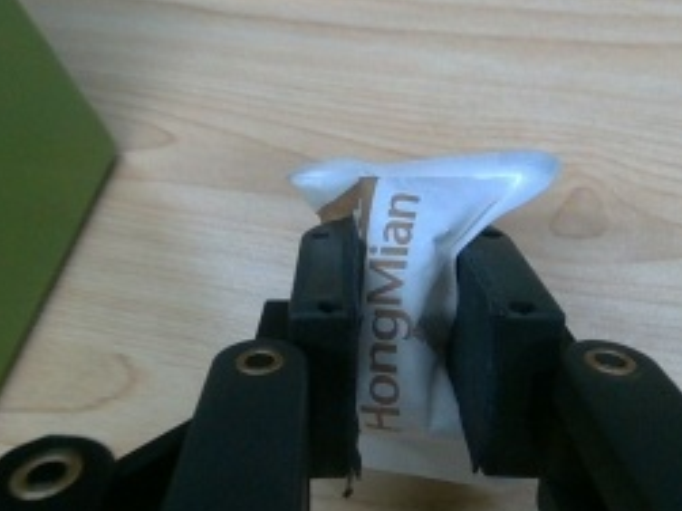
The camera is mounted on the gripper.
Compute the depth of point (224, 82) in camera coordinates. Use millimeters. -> 167 millimeters.
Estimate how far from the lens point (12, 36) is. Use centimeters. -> 11.3 centimeters.
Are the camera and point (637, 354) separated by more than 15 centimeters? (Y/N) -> N.
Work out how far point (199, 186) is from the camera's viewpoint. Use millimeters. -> 151 millimeters.
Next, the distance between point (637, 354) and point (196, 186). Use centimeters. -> 11.1 centimeters.
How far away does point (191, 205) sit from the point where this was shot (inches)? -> 5.8 inches.
